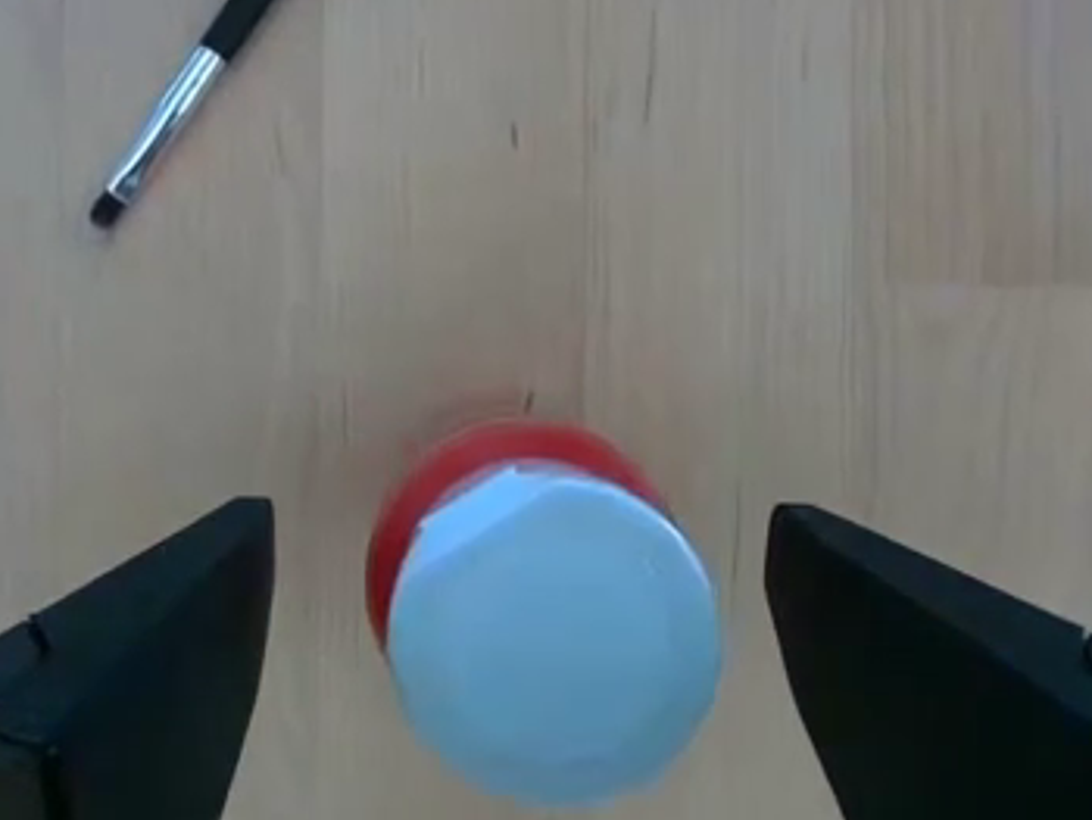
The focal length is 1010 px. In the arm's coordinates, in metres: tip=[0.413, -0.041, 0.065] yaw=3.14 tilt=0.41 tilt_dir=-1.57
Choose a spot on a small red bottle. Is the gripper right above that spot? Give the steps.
Small red bottle: pixel (525, 615)
Going straight down, the gripper lands at: (517, 544)
Error right in the image: about -0.002 m
Error up in the image: about -0.003 m
Image right, in the arm's axes = (cos(yaw), sin(yaw)) = (cos(3.14), sin(3.14)) = (-1.000, 0.002)
Image up, in the arm's axes = (-sin(yaw), cos(yaw)) = (-0.002, -1.000)
Move = error right * image right + error up * image up = -0.002 * (-1.000, 0.002) + (-0.003) * (-0.002, -1.000) = (0.002, 0.003) m
Target = tip + move = (0.413, -0.041) + (0.002, 0.003) = (0.415, -0.038) m
Length of the move = sqrt(0.002^2 + 0.003^2) = 0.004 m
Lined up (within 0.02 m)? 0.004 < 0.02, so yes
